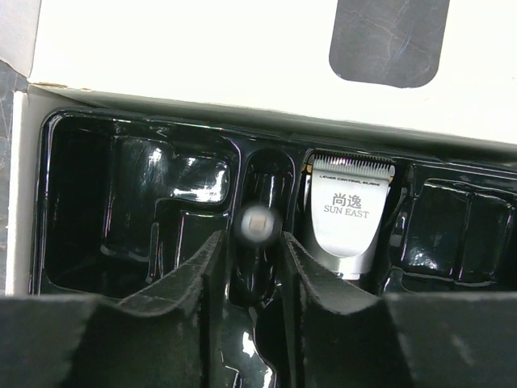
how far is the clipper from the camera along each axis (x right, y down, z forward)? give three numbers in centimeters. (4.5, -0.1, 15.8)
